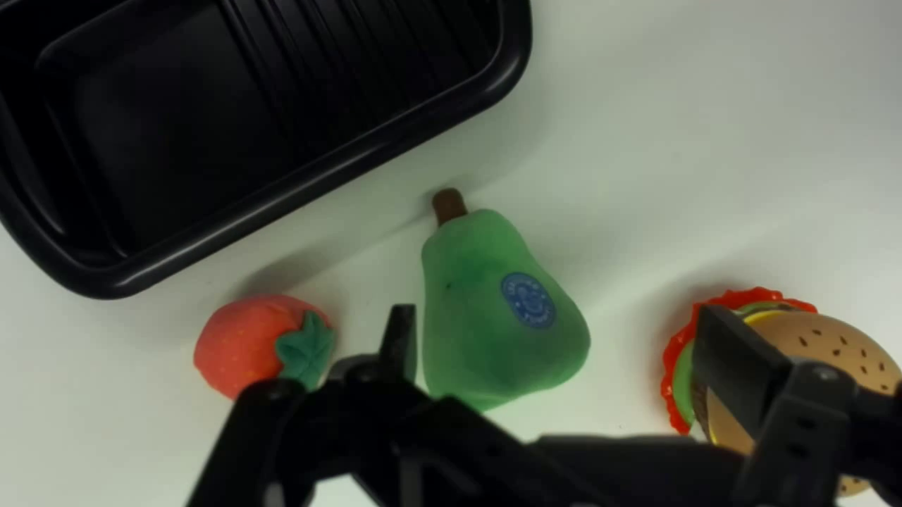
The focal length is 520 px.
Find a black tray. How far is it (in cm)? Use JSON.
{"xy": [199, 110], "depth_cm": 24.7}
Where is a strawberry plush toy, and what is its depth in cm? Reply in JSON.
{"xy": [268, 336], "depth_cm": 20.1}
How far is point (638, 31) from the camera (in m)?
0.236
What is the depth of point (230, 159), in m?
0.246
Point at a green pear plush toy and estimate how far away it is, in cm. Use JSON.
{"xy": [505, 333], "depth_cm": 16.1}
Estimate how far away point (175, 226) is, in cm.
24.7
